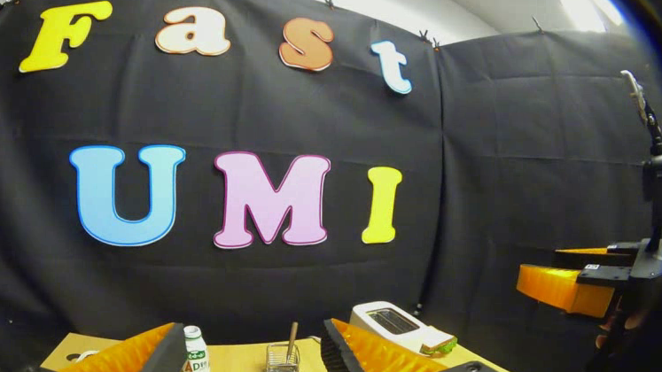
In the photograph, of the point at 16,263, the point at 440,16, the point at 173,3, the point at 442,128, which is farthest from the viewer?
the point at 440,16

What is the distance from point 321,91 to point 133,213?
72.9cm

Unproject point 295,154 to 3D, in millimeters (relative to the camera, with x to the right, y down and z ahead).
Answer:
(-105, -109, 853)

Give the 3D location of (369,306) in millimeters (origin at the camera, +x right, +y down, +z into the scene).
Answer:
(122, 356, 695)

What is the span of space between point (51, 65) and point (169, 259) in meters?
0.799

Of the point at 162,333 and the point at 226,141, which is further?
the point at 226,141

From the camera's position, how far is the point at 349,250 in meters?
0.926

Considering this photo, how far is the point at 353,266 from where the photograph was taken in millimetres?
935

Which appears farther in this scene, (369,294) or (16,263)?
(369,294)

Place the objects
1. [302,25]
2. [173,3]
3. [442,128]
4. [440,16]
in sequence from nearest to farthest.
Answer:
[173,3] → [302,25] → [442,128] → [440,16]

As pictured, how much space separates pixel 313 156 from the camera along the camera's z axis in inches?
34.09

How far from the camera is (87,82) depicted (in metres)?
0.539

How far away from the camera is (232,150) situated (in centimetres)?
76.0

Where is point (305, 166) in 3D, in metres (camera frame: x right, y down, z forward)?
(-0.075, -0.064, 0.840)

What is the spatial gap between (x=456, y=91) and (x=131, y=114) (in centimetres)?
129.9

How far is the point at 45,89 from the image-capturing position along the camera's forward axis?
463mm

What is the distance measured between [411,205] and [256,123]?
0.655 m

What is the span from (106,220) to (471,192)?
50.28 inches

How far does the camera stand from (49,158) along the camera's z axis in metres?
0.486

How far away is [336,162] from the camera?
90.3cm

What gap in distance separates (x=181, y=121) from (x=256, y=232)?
0.422 m

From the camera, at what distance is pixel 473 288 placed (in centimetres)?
95.5

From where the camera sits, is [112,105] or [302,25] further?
[302,25]
